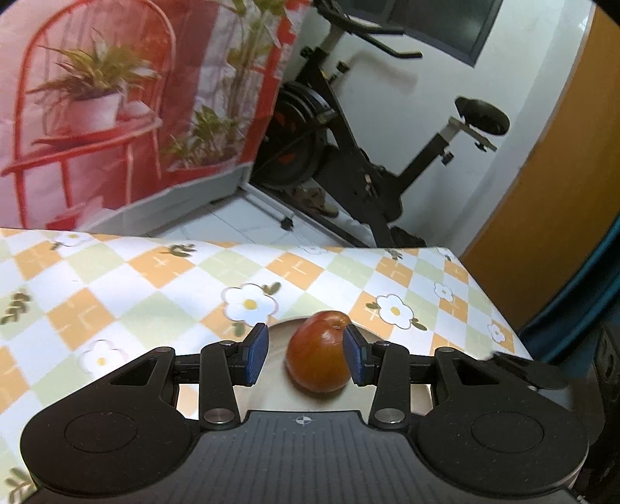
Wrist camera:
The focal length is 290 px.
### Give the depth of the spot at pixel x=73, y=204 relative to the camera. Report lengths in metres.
Roughly 0.550 metres from the viewpoint.

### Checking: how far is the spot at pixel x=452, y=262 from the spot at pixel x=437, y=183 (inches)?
About 34.1 inches apart.

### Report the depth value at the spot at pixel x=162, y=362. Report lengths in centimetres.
8.5 centimetres or so.

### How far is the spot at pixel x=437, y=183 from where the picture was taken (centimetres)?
121.3 centimetres.

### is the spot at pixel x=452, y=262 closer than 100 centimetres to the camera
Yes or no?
Yes

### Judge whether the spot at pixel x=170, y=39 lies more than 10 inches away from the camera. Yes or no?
Yes

